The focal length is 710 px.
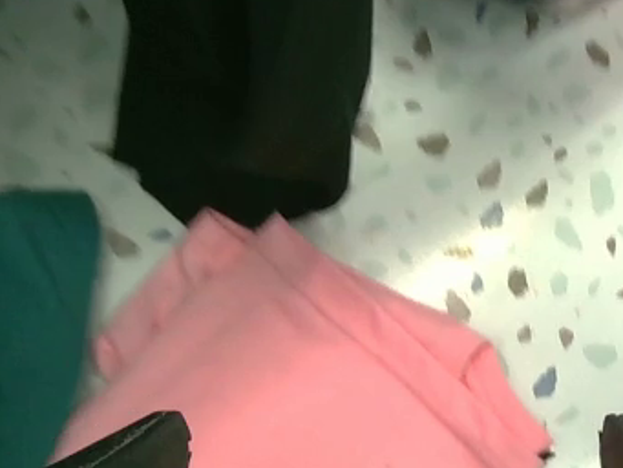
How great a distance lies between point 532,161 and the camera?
427mm

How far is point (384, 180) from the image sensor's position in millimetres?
426

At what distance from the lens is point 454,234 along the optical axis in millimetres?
412

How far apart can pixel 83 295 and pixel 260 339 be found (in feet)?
0.30

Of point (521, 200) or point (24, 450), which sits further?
point (521, 200)

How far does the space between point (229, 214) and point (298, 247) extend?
49mm

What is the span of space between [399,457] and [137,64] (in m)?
0.27

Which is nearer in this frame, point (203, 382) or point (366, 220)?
point (203, 382)

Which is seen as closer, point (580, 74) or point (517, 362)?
point (517, 362)

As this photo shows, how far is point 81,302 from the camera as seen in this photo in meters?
0.38

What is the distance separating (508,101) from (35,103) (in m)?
0.28

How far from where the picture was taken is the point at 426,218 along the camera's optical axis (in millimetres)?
417

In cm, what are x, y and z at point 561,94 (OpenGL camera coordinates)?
(15.8, 8.9, -44.3)

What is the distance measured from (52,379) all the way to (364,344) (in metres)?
0.15

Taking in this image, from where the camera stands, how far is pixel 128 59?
1.478ft

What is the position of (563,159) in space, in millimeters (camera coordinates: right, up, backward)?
(154, 46, -427)

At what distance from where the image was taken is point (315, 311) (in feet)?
1.25

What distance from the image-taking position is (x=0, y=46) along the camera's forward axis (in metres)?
0.46

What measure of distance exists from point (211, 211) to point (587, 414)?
0.24m

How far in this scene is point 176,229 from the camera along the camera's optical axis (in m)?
0.42

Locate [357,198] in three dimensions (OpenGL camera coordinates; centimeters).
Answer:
(2.7, 2.0, -42.2)
